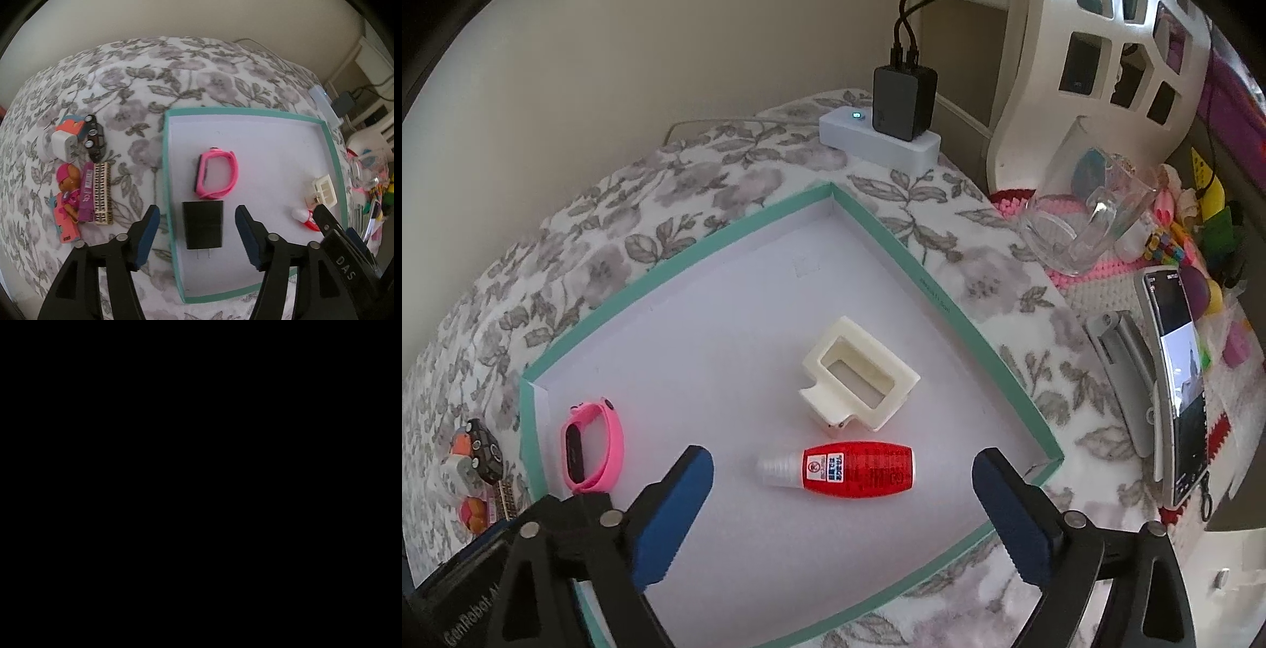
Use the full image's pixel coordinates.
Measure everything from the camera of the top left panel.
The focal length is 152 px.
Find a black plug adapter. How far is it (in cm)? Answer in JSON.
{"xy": [203, 224], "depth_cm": 14.3}
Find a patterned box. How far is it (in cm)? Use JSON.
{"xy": [102, 193], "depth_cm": 15.9}
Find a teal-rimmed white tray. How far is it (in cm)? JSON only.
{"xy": [167, 157], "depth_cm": 16.6}
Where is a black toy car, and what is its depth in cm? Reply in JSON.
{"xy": [94, 139], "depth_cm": 16.4}
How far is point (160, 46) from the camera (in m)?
0.265
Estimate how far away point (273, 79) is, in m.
0.259
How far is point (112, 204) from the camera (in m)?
0.170
